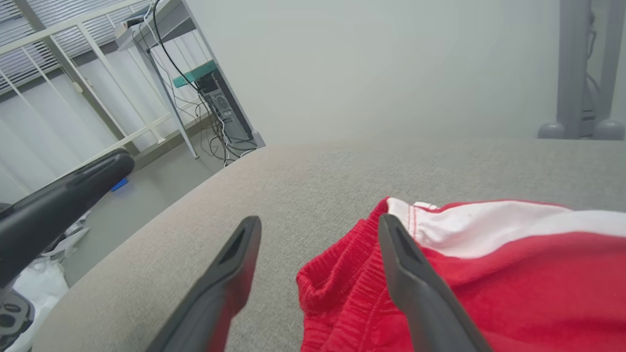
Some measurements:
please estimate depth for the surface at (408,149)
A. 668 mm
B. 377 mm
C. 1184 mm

B. 377 mm

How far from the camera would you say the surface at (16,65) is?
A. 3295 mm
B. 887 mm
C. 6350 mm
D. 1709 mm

D. 1709 mm

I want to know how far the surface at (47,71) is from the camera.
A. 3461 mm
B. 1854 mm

B. 1854 mm

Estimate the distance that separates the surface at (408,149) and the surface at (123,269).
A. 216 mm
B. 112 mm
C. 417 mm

C. 417 mm

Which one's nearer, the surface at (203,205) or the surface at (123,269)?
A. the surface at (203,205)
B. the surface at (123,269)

B. the surface at (123,269)

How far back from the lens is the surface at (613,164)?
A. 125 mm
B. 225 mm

B. 225 mm

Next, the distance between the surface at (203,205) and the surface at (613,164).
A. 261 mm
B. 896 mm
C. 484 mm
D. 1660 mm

C. 484 mm

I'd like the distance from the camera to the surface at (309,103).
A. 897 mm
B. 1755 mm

A. 897 mm

